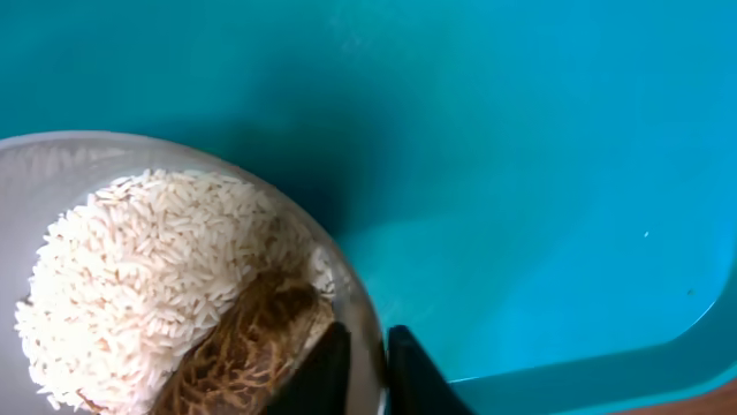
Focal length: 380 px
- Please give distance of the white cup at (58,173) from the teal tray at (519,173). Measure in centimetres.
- Roughly 14.2 centimetres in a straight line.
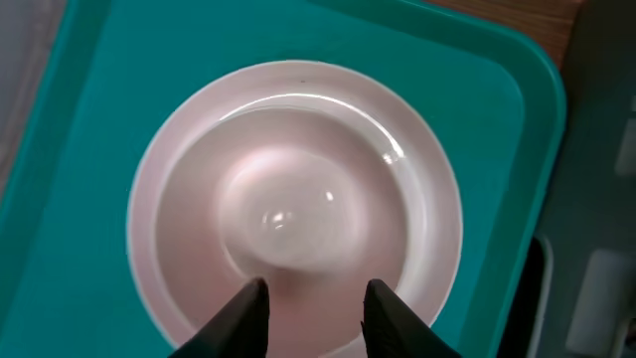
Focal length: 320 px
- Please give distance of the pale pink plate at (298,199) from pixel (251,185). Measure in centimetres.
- Roughly 3.0 centimetres in a straight line.
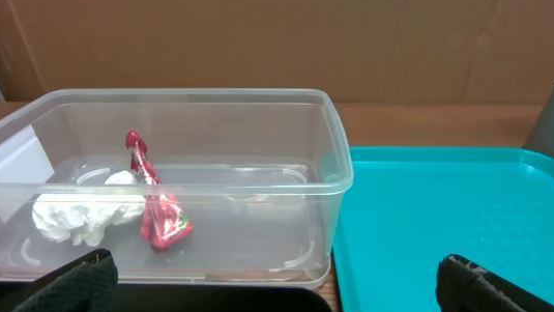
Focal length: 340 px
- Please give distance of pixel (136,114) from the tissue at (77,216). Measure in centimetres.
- Roughly 14.6 centimetres in a straight line.
